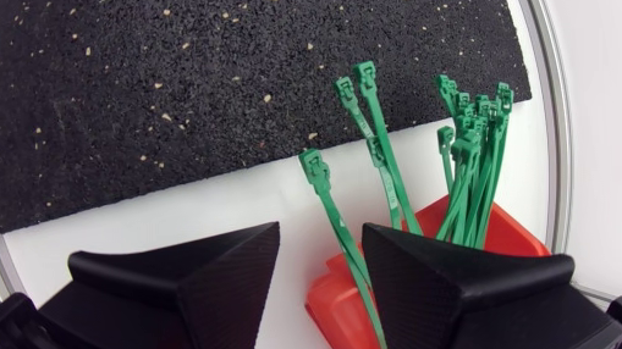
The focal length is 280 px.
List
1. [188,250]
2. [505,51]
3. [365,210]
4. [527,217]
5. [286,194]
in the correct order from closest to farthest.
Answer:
[188,250]
[286,194]
[365,210]
[505,51]
[527,217]

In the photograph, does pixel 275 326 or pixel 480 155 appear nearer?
pixel 480 155

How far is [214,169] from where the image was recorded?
16.3 cm

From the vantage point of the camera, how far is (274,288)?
0.646 ft

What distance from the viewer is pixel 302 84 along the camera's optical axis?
174 millimetres

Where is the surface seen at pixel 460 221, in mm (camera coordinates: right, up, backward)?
(88, -29, -148)

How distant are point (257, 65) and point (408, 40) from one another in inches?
4.93

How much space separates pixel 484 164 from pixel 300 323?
185 millimetres

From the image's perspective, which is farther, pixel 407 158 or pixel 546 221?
pixel 546 221

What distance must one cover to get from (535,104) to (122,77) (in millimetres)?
474

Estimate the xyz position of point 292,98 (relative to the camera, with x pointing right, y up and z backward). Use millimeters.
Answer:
(-12, 49, -173)

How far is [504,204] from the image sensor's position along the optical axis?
281 mm

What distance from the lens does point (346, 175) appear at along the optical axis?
0.203 metres

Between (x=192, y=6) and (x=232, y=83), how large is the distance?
61 millimetres

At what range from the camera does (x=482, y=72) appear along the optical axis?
0.756 feet

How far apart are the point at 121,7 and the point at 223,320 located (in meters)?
0.189

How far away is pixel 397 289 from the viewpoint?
8.4cm

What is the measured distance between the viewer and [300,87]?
174 millimetres

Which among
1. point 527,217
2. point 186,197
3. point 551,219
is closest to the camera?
point 186,197

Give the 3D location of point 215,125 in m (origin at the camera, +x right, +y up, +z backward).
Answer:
(-0.058, 0.029, -0.160)

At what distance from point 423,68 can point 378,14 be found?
0.059m

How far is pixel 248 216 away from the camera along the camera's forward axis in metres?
0.184
